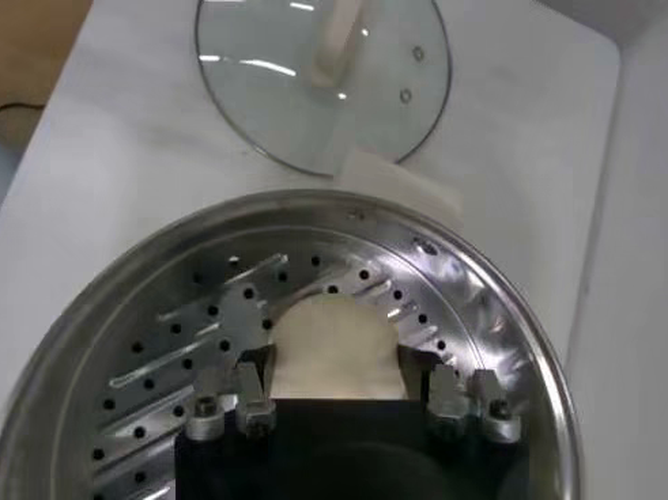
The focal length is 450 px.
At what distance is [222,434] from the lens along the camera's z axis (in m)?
0.146

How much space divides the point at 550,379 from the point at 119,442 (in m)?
0.256

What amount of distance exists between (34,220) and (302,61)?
30.5cm

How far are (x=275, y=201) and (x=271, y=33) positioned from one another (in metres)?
0.286

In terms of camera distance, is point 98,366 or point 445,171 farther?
point 445,171

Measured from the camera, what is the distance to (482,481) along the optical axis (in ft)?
0.435

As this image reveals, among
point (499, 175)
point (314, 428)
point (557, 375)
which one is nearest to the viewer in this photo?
point (314, 428)

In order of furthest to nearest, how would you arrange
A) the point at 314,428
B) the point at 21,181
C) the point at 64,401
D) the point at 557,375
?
the point at 21,181
the point at 557,375
the point at 64,401
the point at 314,428

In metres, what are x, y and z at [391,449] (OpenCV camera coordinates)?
(0.018, 0.062, 0.138)

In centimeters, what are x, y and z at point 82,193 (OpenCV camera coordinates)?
(-23.4, -5.2, 40.2)

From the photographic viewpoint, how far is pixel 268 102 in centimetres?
45.6

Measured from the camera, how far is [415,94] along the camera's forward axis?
495 millimetres

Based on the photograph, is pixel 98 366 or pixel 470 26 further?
pixel 470 26

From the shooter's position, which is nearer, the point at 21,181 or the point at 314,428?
the point at 314,428

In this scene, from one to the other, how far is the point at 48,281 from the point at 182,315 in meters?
0.195

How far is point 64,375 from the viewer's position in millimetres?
222

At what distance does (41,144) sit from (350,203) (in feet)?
1.040

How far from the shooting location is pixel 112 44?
1.402ft

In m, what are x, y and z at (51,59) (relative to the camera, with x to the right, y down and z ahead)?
(-0.729, -0.492, 1.110)

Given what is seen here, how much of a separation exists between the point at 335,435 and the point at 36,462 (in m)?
0.172

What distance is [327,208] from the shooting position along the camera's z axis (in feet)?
0.893

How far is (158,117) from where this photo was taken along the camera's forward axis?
0.429 metres

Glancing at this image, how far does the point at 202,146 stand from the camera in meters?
0.436
